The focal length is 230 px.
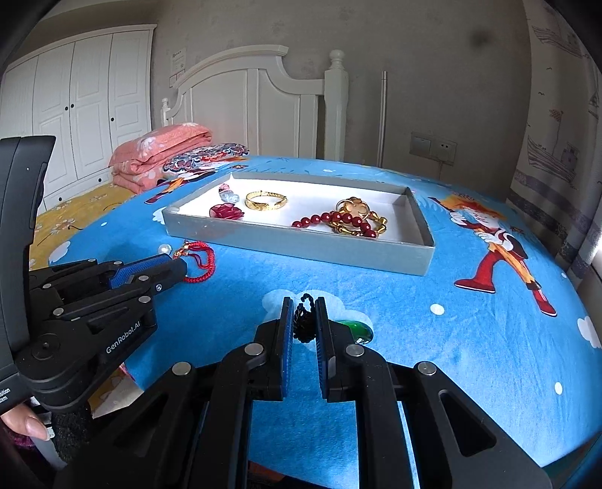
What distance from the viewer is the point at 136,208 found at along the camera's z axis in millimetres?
343

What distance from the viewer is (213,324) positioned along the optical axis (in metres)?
0.151

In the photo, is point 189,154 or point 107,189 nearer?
point 189,154

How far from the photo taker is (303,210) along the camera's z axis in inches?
11.92

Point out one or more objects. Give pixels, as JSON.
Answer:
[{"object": "green stone", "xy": [358, 331]}, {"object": "black cord", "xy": [304, 321]}]

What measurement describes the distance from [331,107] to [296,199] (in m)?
0.652

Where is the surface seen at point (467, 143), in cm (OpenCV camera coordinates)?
(58.1, -37.1, 60.2)

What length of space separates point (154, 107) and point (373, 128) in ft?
6.727

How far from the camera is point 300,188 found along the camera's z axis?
13.76 inches

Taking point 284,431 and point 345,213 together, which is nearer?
point 284,431

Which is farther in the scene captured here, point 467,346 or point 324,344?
point 467,346

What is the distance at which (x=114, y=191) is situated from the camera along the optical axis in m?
1.036

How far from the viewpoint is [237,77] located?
3.047 feet

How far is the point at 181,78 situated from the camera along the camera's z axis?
1.104 metres

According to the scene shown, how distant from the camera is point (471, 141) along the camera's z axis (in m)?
0.591

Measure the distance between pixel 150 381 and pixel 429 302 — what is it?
0.698ft

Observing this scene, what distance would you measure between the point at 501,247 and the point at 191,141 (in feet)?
4.546

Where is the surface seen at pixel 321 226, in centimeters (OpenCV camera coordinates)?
(2.1, -2.6, 26.6)
